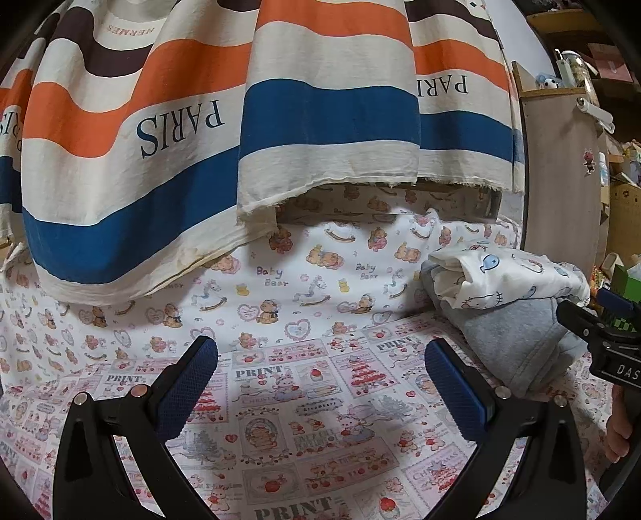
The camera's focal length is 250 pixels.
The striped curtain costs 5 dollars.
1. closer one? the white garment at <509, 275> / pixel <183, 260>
the white garment at <509, 275>
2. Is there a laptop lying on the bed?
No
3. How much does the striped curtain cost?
The striped curtain costs 5 dollars.
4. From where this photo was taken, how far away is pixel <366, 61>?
19.4 cm
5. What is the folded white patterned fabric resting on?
The white patterned fabric is resting on a folded grey cloth.
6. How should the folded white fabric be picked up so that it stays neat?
Support it from underneath, keeping it level
